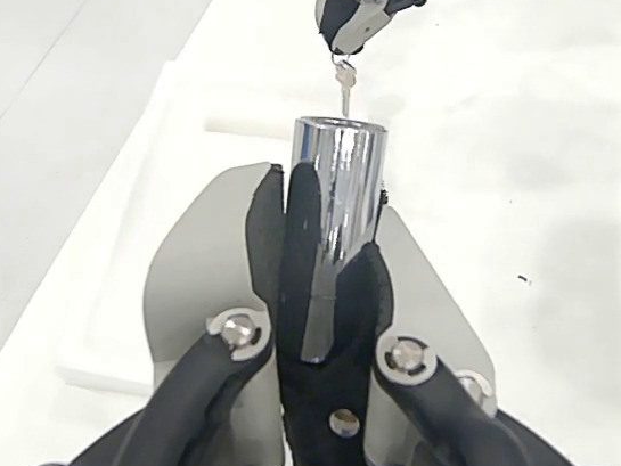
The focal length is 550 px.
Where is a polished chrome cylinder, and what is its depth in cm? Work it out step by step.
Location: (343, 152)
Edges: (318, 361), (341, 118)
Size in pixels = √((341 - 318)² + (361 - 118)²) = 244 px
Actual size ≈ 5.3 cm
Depth = focal length × actual size / size in pixels = 550 × 5.3 / 244 = 11.9 cm
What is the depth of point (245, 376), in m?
0.087
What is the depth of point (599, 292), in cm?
46.1
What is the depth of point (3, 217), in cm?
118.6
